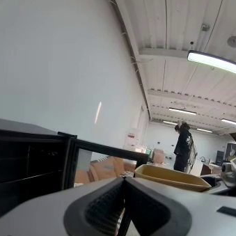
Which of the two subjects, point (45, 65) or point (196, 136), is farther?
point (196, 136)

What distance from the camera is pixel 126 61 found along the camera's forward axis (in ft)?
6.22

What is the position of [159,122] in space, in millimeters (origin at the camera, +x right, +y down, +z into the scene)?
(1840, 170, 4431)

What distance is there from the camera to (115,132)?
197.3 cm

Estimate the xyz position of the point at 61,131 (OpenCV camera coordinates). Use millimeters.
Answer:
(-491, 109, 851)

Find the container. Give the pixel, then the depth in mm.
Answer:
(168,176), 253 mm

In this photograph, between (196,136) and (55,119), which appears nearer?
(55,119)

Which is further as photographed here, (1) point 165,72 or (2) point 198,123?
(2) point 198,123

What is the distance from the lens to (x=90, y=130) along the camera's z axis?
4.118ft

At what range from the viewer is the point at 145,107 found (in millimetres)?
4212

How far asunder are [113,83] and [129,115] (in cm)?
123.2

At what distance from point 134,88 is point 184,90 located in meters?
1.69

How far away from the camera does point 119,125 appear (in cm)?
213.6

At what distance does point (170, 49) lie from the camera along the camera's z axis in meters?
1.73

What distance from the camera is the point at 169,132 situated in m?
4.22

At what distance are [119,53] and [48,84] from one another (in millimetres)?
1319

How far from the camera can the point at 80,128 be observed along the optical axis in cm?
107.9

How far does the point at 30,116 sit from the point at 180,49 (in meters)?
2.42
